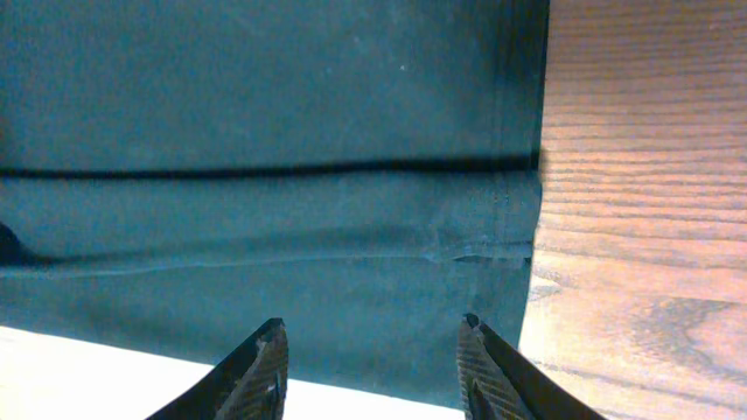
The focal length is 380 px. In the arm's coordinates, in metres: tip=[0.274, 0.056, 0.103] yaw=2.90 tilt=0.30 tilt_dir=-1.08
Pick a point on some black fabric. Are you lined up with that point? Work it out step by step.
Black fabric: pixel (269, 152)
Spot straight below the gripper: (413, 229)
Gap right in the image ≈ -0.082 m
Gap up in the image ≈ 0.040 m
Image right, in the arm's axes = (cos(yaw), sin(yaw)) = (cos(2.90), sin(2.90)) = (-0.971, 0.239)
Image up, in the arm's axes = (-sin(yaw), cos(yaw)) = (-0.239, -0.971)
Move = gap right × image right + gap up × image up = -0.082 × (-0.971, 0.239) + 0.040 × (-0.239, -0.971) = (0.070, -0.058) m
Goal = tip + move = (0.274, 0.056) + (0.070, -0.058) = (0.344, -0.002) m
Length of the move = √(0.070² + (-0.058)²) = 0.091 m
Lined up (within 0.02 m)? 0.091 ≥ 0.02, so no
